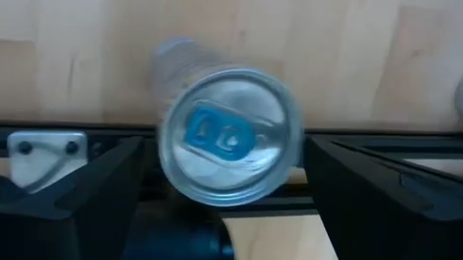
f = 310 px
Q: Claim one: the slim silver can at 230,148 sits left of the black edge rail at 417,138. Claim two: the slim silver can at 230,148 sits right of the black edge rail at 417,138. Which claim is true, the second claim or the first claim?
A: The first claim
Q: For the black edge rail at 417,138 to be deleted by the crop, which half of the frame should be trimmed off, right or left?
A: Right
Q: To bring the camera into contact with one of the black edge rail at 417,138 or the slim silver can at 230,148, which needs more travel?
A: The black edge rail
